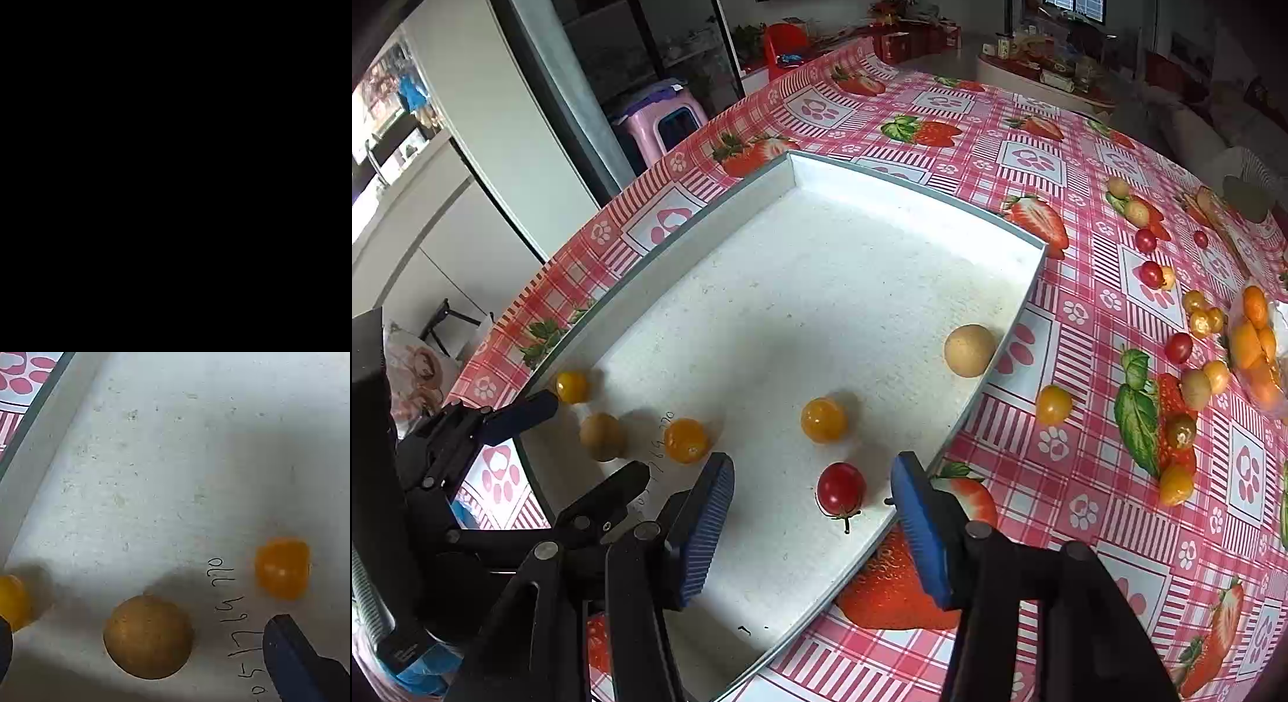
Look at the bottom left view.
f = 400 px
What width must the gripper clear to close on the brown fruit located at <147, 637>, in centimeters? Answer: Looks like 2.8 centimeters.
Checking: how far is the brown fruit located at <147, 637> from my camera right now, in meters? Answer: I'd estimate 0.113 meters.
